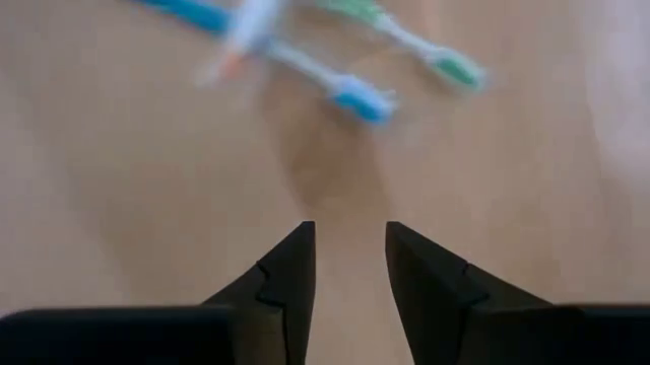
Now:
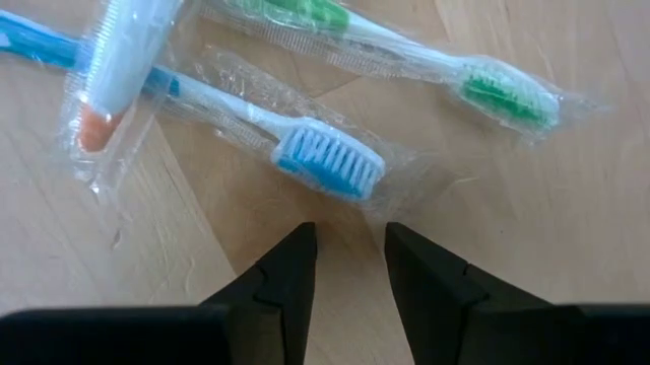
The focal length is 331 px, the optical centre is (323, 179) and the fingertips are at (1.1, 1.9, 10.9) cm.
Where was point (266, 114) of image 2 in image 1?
[324, 68]
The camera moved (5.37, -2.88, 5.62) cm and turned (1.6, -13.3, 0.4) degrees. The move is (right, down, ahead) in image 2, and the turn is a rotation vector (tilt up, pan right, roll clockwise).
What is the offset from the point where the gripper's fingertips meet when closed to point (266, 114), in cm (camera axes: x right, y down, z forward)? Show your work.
Match in image 1: (324, 68)
Lens distortion: small
Corrected for the turn = (324, 68) rotated by (-1.6, 13.3, -0.4) degrees = (401, 75)
Shift in x = 401 - 266 = 135 px
Pixels from centre = 401 - 323 = 78 px
Depth = (focal length * move right - pixels from centre * move ahead) / shift = (331 * 5.37 - 78 * 5.62) / 135 = (1777.47 - 438.36) / 135 = 1339.11 / 135 = 9.9 cm
Right of the camera = (x - centre x) * depth / focal length = (266 - 323) * 9.9 / 331 = -1.7 cm
Down from the camera = (y - centre y) * depth / focal length = (114 - 179) * 9.9 / 331 = -1.9 cm
From the fingertips = (right, down, depth) - fingertips = (-1.7, -1.9, 9.9) - (1.1, 1.9, 10.9) = (-2.8, -3.8, -1.0) cm
Between the fingers? no
